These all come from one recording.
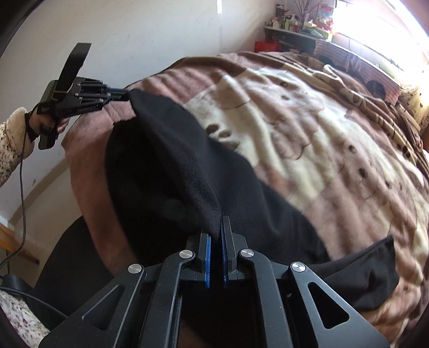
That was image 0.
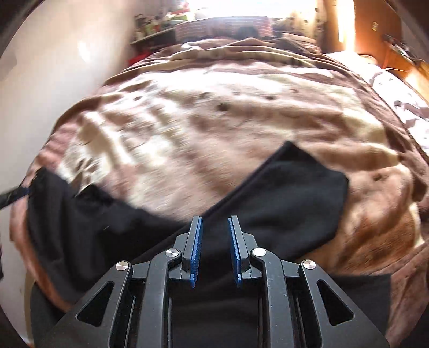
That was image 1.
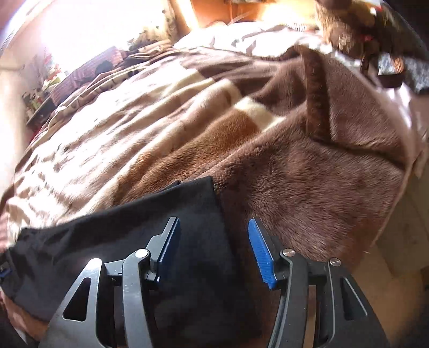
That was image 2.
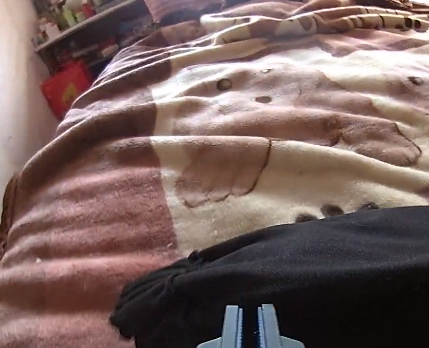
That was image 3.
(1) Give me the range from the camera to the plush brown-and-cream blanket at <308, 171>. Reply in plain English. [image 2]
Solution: The plush brown-and-cream blanket at <308, 171> sits about 16.4 centimeters away.
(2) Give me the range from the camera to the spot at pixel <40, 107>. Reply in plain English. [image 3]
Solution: That's 154.1 centimeters.
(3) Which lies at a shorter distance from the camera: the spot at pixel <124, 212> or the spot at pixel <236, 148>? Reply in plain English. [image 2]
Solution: The spot at pixel <124, 212> is the nearer one.
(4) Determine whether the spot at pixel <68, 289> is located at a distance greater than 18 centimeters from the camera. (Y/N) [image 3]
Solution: Y
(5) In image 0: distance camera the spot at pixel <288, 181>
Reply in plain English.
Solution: It's roughly 31.5 centimeters from the lens.
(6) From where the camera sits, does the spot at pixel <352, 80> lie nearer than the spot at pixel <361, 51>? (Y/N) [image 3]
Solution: Y
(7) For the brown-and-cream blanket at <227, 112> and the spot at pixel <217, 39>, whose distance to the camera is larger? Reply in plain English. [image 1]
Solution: The spot at pixel <217, 39> is farther.
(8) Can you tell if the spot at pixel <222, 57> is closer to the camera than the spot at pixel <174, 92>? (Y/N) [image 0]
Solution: N
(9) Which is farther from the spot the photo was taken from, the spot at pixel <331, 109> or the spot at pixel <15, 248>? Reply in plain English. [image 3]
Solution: The spot at pixel <331, 109> is deeper.
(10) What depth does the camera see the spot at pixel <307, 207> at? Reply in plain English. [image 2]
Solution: 14.3 centimeters.
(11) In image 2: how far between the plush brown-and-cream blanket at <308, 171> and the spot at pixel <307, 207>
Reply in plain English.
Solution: roughly 4.4 centimeters
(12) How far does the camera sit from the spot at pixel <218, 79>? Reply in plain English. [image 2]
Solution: About 37.4 centimeters from the camera.
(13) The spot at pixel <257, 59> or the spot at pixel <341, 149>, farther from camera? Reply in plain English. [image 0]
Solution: Farther: the spot at pixel <257, 59>
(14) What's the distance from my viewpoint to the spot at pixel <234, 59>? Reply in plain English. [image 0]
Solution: About 64.1 centimeters.
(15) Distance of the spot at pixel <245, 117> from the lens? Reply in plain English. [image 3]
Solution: 51.0 centimeters.
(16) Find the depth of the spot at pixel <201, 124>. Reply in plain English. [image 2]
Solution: Close to 26.9 centimeters.
